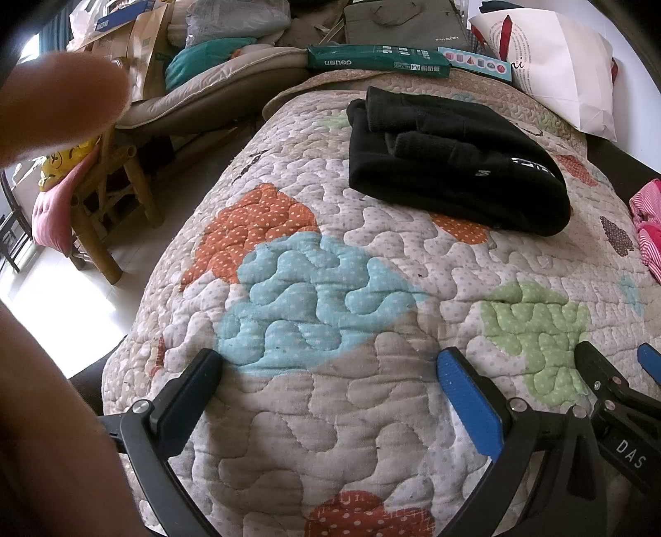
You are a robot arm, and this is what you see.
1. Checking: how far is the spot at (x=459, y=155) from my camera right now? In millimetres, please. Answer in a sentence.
The image puts the spot at (x=459, y=155) at a depth of 128mm.
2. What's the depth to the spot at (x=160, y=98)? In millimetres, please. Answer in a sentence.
The depth of the spot at (x=160, y=98) is 428mm.
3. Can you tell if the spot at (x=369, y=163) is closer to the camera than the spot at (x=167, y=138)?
yes
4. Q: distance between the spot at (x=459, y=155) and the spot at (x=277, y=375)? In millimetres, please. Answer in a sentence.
Measured point to point, the spot at (x=459, y=155) and the spot at (x=277, y=375) are 155mm apart.
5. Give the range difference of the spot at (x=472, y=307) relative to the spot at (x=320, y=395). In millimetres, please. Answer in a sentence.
How much farther the spot at (x=472, y=307) is than the spot at (x=320, y=395) from the camera: 24mm.
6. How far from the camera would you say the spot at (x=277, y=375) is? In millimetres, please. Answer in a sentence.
The spot at (x=277, y=375) has a depth from the camera of 97mm.
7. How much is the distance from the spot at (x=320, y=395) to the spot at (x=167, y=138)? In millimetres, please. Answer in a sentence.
The estimated distance from the spot at (x=167, y=138) to the spot at (x=320, y=395) is 1400mm.
